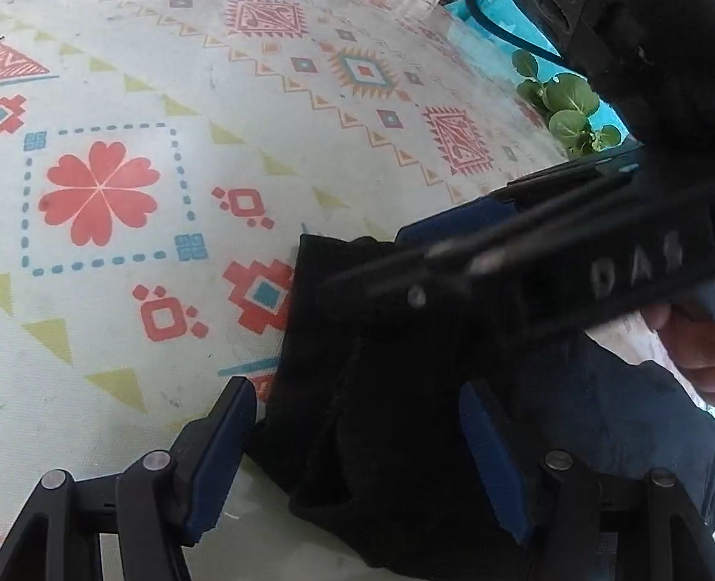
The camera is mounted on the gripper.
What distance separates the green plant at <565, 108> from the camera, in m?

0.427

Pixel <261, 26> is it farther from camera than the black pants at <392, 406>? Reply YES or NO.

YES.

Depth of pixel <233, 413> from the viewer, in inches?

3.7

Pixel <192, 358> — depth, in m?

0.122

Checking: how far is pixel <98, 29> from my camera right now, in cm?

15.3

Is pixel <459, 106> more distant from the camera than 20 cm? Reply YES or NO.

YES.

